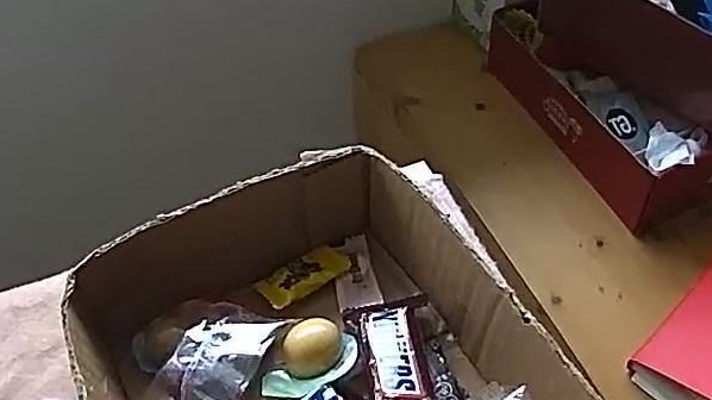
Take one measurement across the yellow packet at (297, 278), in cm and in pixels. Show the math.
Physical size ≈ 4.9 cm
Endpoints: (264, 298), (343, 253)
Size in pixels = sqrt((343 - 264)^2 + (298 - 253)^2) = 91 px
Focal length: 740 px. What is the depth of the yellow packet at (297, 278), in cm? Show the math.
Depth = focal length * physical size / size in pixels = 740 * 4.9 / 91 = 39.8 cm
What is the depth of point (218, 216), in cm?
35.2
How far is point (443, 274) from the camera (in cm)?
34.5
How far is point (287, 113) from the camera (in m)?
0.97
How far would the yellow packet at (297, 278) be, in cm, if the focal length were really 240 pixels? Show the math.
Depth = focal length * physical size / size in pixels = 240 * 4.9 / 91 = 12.9 cm
